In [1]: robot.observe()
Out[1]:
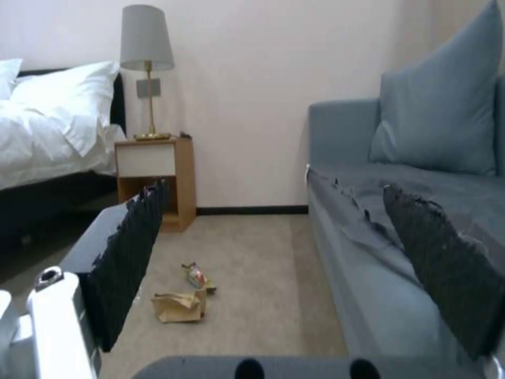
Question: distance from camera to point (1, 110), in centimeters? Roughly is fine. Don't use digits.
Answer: One hundred five centimetres

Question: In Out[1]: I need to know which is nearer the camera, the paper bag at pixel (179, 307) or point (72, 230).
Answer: The paper bag at pixel (179, 307)

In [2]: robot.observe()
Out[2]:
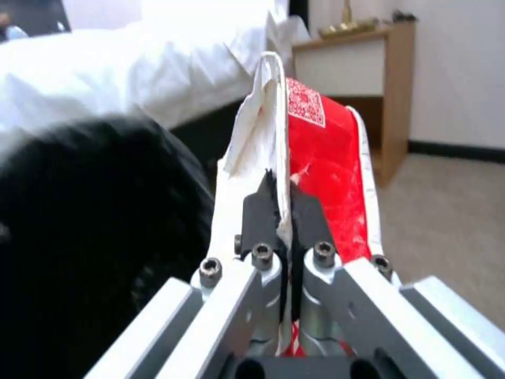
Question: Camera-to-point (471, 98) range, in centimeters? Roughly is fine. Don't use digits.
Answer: One hundred centimetres

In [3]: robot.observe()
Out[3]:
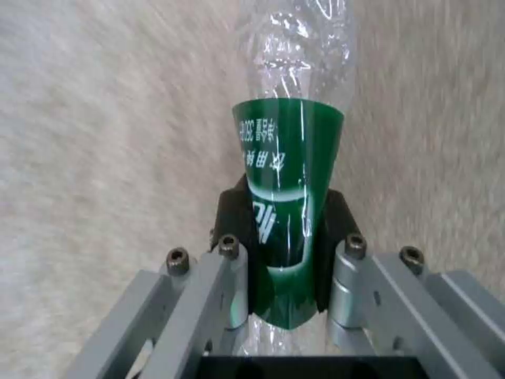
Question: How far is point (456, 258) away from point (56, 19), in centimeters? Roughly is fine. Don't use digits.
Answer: Thirty-three centimetres

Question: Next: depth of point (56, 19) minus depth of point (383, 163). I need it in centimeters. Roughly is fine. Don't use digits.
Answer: Three centimetres

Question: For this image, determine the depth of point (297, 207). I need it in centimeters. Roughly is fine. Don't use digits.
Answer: Ten centimetres

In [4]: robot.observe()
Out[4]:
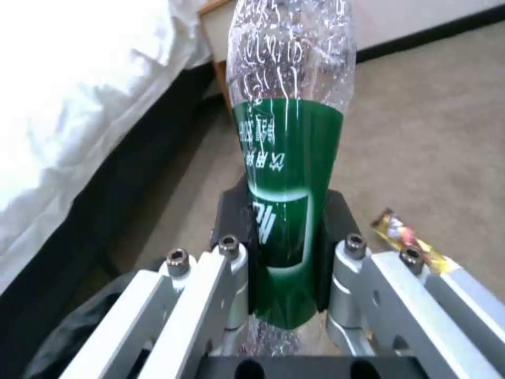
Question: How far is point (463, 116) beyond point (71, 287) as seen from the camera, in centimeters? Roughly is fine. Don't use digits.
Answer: Sixteen centimetres

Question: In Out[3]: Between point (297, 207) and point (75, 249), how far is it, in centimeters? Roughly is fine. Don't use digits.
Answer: Twenty centimetres

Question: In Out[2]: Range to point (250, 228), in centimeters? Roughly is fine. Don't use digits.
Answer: Ten centimetres

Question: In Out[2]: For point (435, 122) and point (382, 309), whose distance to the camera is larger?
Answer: Point (435, 122)

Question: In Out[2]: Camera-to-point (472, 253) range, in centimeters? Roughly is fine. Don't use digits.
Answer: Sixty-nine centimetres

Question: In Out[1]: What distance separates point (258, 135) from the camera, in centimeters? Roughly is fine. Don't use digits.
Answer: One hundred eighty-three centimetres

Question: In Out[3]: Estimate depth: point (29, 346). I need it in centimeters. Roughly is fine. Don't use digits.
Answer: Twenty-two centimetres

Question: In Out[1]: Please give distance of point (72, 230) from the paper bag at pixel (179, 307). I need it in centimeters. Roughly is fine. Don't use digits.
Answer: One hundred twenty-three centimetres

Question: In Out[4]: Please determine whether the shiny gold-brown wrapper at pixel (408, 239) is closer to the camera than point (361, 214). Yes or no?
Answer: Yes

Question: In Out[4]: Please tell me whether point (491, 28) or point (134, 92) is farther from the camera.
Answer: Point (491, 28)

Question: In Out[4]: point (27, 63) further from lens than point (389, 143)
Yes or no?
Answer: No

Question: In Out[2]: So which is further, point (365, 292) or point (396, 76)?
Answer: Point (396, 76)

